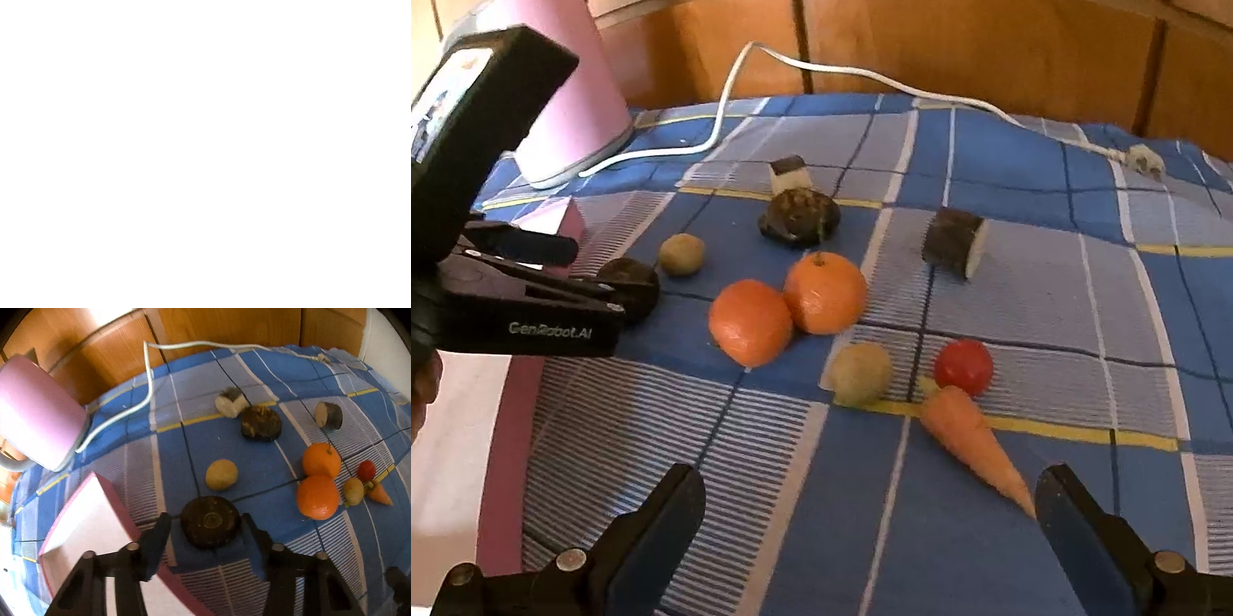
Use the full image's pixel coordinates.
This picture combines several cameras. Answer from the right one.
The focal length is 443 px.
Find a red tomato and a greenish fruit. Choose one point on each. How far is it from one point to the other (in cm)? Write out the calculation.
Red tomato: pixel (964, 366), depth ≈ 17.9 cm
Greenish fruit: pixel (859, 373), depth ≈ 18.0 cm
Difference in the image plane ≈ 4.3 cm
Depth difference = 18.0 − 17.9 = 0.1 cm
Total distance = √(difference in the image plane² + depth difference²) = √(4.3² + 0.1²) = 4.3 cm
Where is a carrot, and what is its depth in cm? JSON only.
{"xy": [971, 442], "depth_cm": 16.1}
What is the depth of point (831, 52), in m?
0.419
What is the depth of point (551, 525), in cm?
14.3
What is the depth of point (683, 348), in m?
0.214
